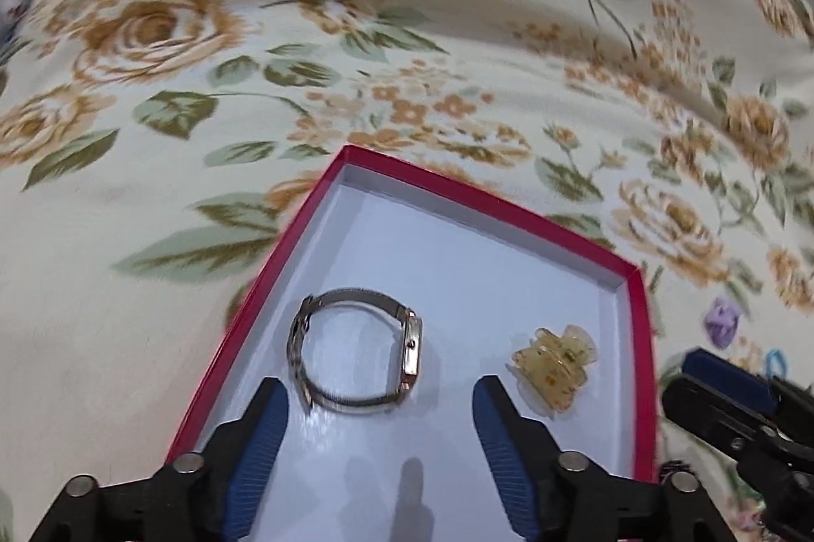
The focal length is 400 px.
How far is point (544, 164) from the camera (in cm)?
29.7
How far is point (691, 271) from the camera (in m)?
0.26
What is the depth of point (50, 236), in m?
0.20
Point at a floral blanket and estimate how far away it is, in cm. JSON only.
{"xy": [494, 14], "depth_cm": 35.5}
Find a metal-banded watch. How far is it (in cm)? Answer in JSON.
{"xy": [411, 323], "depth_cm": 17.4}
